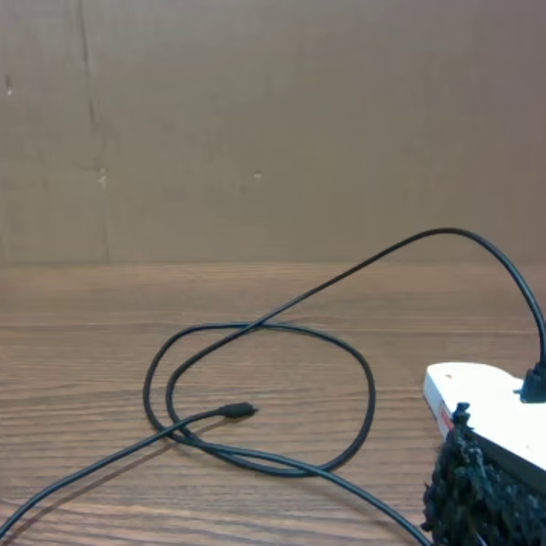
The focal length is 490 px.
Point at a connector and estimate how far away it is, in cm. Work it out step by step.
Pixel: (537, 384)
Edge pixels: (530, 403), (544, 367)
Span in pixels = √((544 − 530)² + (403 − 367)²) = 39 px
Real span ≈ 2.3 cm
Distance = focal length × real span / span in pixels = 490 × 2.3 / 39 = 28.9 cm
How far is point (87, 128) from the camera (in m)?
0.59
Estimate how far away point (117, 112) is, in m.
0.58
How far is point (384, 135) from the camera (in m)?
0.56
